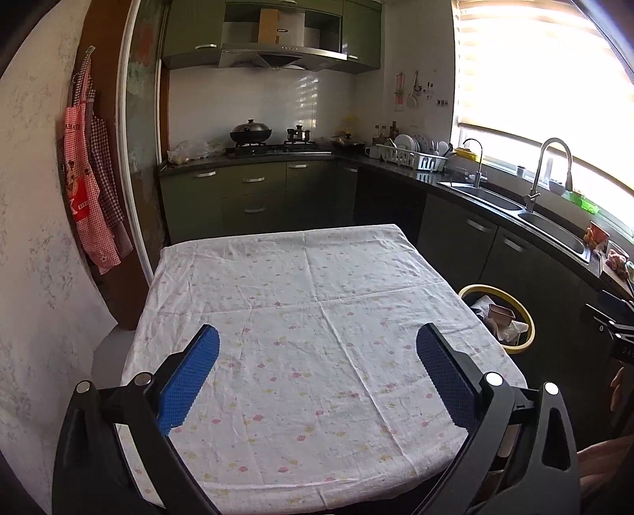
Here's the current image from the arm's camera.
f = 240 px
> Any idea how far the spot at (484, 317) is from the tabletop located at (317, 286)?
Just about 385 millimetres.
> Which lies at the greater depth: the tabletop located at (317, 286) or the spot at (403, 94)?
I'd go with the spot at (403, 94).
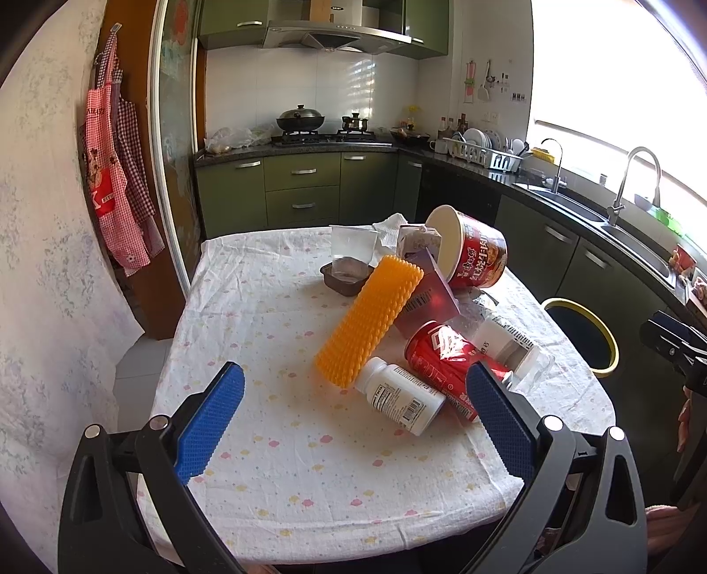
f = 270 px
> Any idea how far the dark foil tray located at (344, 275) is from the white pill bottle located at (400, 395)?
Just about 222 millimetres.
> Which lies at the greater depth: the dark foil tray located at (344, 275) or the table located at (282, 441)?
I'd go with the dark foil tray.
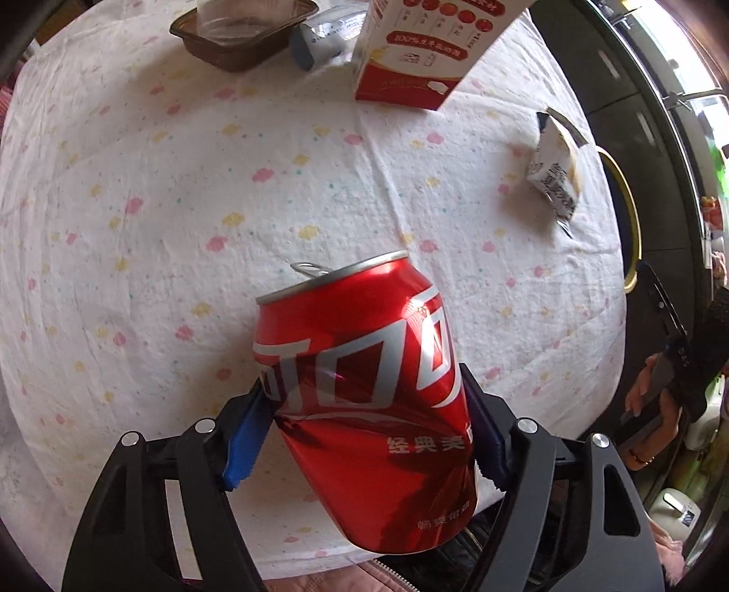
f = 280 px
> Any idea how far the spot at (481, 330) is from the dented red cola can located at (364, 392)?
Just about 106 millimetres.
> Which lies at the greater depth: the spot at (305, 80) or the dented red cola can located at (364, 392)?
I'd go with the spot at (305, 80).
